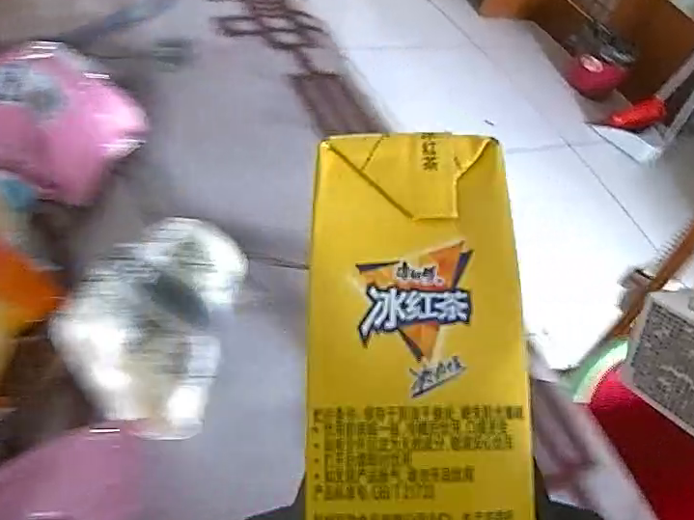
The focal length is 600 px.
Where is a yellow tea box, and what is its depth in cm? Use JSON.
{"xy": [420, 480], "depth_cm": 9.0}
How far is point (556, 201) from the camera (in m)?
1.69
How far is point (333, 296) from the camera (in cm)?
9.9
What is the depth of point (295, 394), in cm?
28.1
